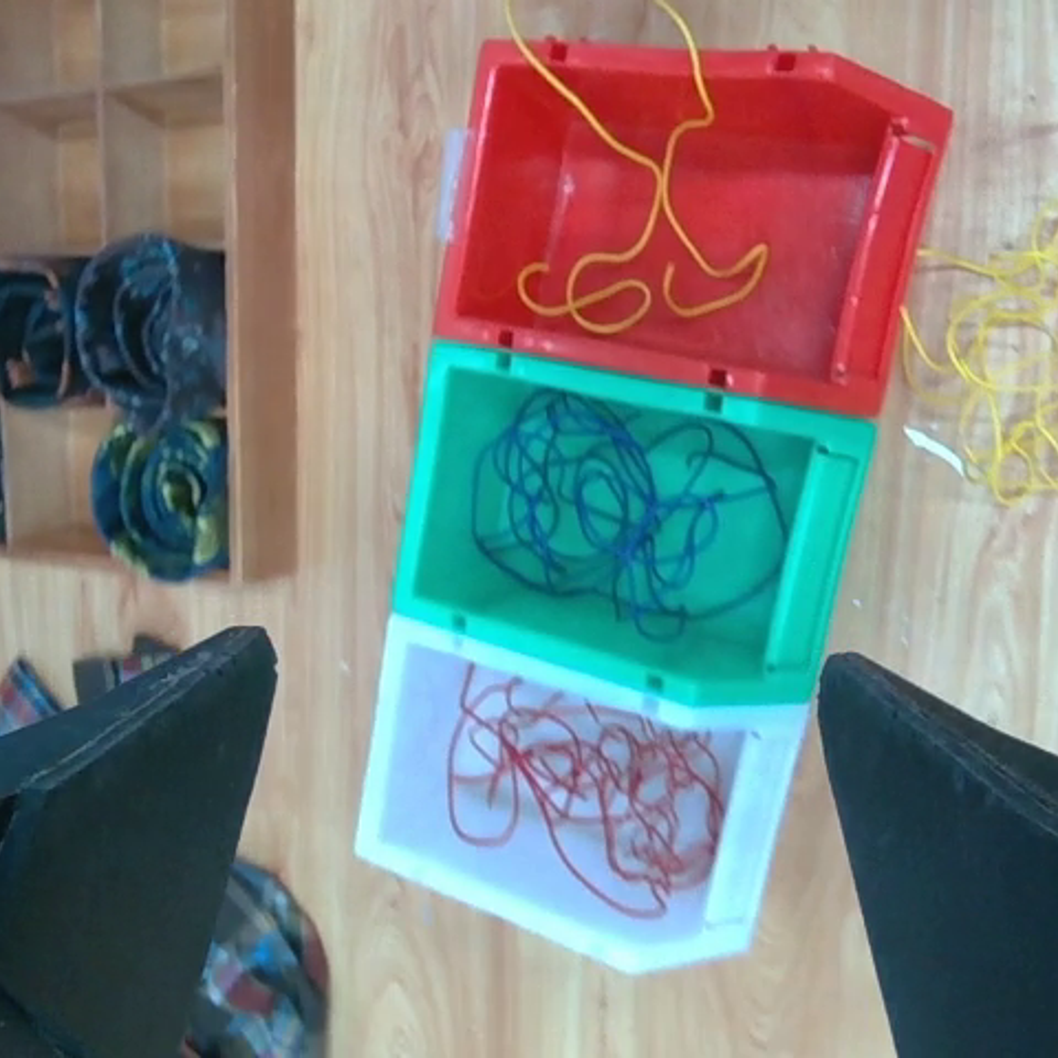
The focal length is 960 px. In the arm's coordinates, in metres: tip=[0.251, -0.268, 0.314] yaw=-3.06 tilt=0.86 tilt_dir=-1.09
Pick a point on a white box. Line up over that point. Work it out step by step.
White box: pixel (512, 880)
Spot straight below the gripper: (810, 533)
Gap right in the picture ≈ -0.120 m
Gap up in the picture ≈ -0.163 m
Picture right, in the arm's axes = (cos(yaw), sin(yaw)) = (cos(-3.06), sin(-3.06)) = (-0.997, -0.082)
Picture up, in the arm's axes = (-sin(yaw), cos(yaw)) = (0.082, -0.997)
Move = gap right × picture right + gap up × picture up = -0.120 × (-0.997, -0.082) + (-0.163) × (0.082, -0.997) = (0.106, 0.172) m
New position = tip + move = (0.251, -0.268) + (0.106, 0.172) = (0.357, -0.096) m
Distance to move = √(0.106² + 0.172²) = 0.202 m
Already lined up (within 0.02 m)? 0.202 ≥ 0.02, so no
